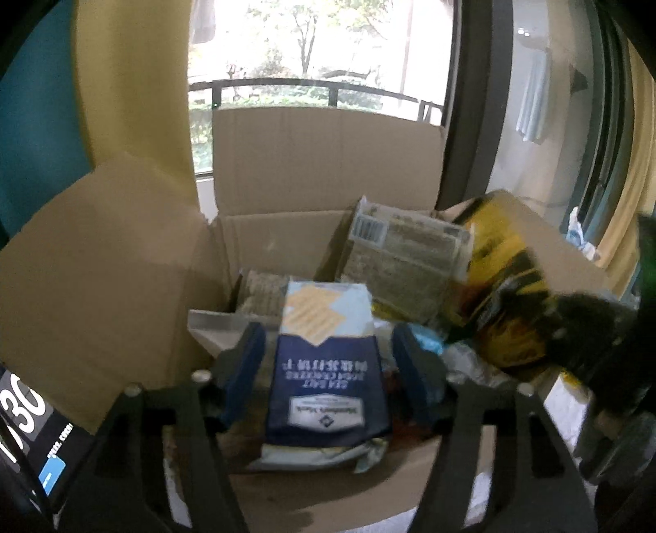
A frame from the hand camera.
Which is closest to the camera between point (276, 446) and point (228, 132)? Point (276, 446).
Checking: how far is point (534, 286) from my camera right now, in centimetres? 14.0 centimeters.
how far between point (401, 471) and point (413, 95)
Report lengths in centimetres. 214.2 centimeters.
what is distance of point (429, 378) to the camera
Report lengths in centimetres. 7.6 centimeters.
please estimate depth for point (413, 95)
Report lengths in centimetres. 155.1 centimeters.
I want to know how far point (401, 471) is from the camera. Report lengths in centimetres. 7.6 centimeters.
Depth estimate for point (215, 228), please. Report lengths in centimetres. 23.5 centimeters.
